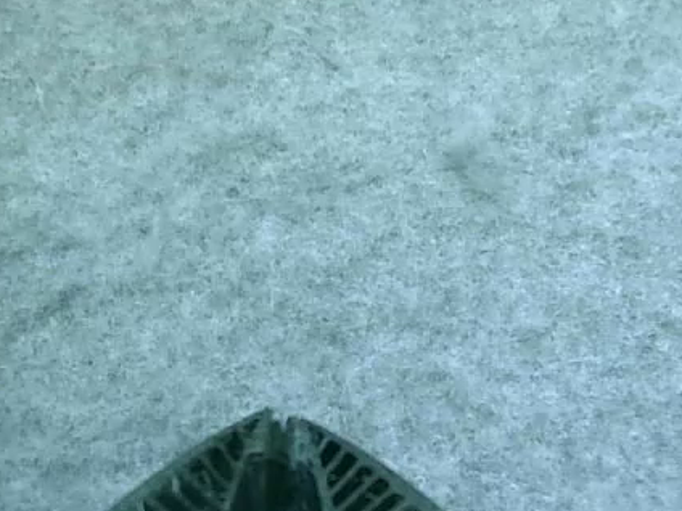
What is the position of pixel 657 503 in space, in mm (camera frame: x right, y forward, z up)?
(71, 163, -56)

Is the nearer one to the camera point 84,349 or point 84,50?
point 84,349

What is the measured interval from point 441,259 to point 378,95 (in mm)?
56

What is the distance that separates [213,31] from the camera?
0.226 metres

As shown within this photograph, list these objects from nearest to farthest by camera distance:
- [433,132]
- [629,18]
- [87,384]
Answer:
[87,384] → [433,132] → [629,18]

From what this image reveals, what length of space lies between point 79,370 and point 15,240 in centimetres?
4.2

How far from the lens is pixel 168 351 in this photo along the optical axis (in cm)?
17.6

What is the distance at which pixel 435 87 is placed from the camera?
8.59 inches

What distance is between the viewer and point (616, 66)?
0.225 metres

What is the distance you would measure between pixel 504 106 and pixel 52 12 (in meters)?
0.142

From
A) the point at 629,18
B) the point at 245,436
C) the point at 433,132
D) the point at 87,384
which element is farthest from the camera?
the point at 629,18

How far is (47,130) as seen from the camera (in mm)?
207

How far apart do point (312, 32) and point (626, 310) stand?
12.3 cm

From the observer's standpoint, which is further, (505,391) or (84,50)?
(84,50)

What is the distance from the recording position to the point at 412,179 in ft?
0.663

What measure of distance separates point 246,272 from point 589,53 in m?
0.127

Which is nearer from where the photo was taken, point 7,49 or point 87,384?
point 87,384

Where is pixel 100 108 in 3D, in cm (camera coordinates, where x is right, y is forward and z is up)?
(-6.9, 21.1, 4.2)

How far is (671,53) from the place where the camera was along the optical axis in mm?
229

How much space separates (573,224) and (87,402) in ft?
0.435

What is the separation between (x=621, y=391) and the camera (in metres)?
0.175

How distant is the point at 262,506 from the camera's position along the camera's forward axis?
113mm

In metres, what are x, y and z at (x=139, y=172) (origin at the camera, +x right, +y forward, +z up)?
(-0.056, 0.201, 0.023)
